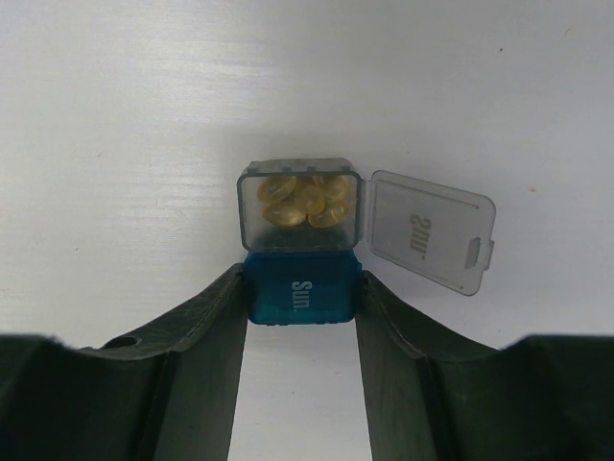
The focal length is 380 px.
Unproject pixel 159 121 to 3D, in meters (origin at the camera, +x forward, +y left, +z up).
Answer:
(0.125, 0.050, 0.036)

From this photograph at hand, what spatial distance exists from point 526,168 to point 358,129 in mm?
64

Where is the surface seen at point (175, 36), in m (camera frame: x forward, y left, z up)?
(0.115, 0.041, 0.059)

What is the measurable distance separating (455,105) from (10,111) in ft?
0.485

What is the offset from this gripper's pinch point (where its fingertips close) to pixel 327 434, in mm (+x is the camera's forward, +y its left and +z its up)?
(44, -13, -88)

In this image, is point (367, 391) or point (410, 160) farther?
point (410, 160)

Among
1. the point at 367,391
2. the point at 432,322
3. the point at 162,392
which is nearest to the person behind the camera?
the point at 162,392

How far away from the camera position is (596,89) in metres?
0.125

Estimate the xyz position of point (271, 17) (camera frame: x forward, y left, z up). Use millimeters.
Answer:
(113, 11, 64)

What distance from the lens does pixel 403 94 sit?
0.406ft

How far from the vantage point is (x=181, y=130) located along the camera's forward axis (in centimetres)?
12.7

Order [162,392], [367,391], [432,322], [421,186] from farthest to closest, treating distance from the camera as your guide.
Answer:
[421,186], [367,391], [432,322], [162,392]

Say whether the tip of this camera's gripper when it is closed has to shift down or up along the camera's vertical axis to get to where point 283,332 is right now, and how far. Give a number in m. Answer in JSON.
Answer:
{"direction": "down", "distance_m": 0.027}

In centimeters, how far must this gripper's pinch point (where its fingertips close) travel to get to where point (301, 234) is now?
3.0

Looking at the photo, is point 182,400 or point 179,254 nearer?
point 182,400

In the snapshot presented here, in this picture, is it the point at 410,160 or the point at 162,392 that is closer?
the point at 162,392

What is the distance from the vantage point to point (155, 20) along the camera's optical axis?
0.113 metres

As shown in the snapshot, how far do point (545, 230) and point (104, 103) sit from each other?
167 mm

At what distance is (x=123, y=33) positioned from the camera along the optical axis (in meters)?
0.114

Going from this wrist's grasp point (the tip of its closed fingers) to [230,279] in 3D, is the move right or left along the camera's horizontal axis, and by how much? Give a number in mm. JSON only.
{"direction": "left", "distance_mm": 23}

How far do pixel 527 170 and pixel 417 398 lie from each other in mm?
110

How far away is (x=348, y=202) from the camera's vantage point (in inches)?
4.80

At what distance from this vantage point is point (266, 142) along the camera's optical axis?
0.129m

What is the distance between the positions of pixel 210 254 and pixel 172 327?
0.063 metres

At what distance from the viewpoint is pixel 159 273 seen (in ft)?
0.491

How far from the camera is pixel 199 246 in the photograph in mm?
145

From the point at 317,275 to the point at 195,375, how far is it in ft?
0.179
